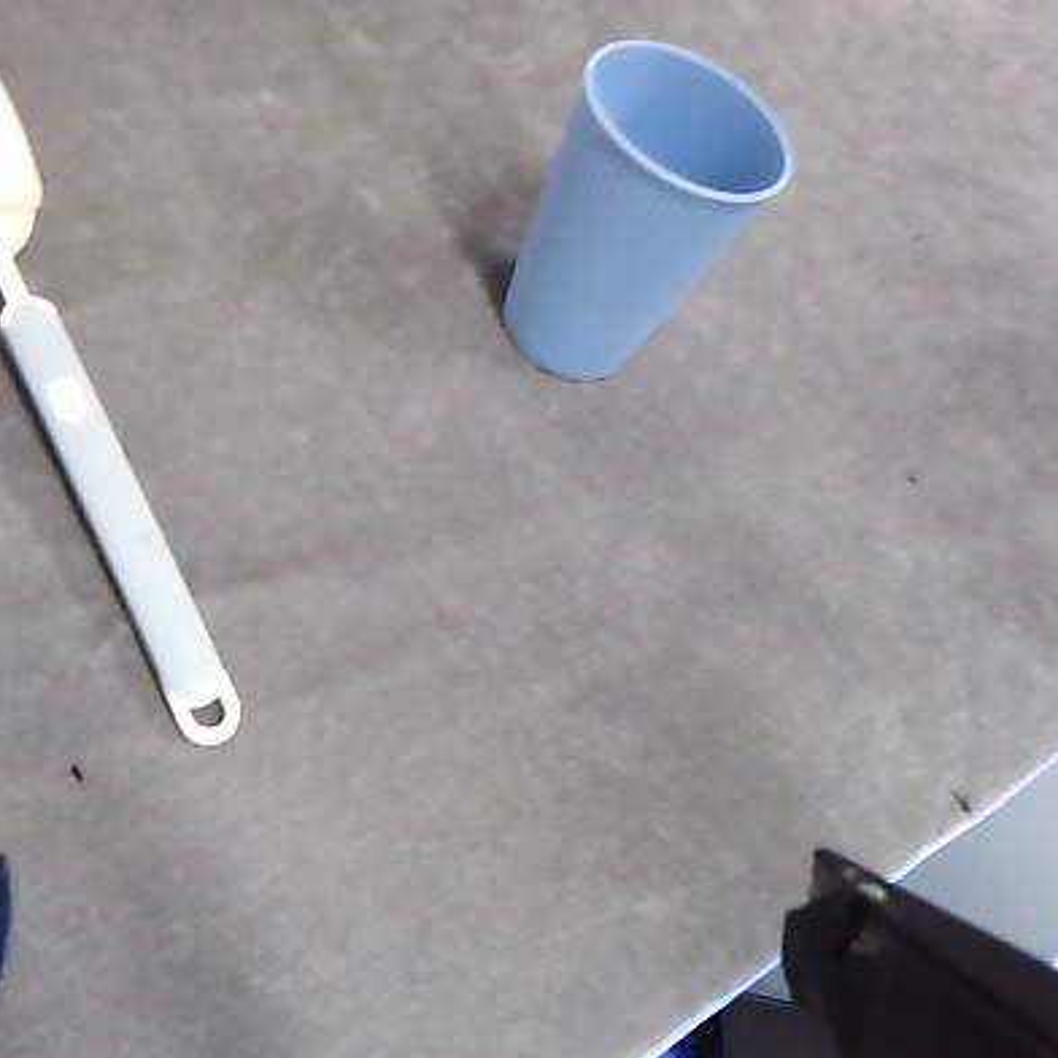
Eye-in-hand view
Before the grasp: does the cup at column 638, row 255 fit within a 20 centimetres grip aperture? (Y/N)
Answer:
Y
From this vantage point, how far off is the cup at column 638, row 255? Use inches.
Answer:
17.7 inches
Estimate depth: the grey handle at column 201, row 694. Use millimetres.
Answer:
370 millimetres
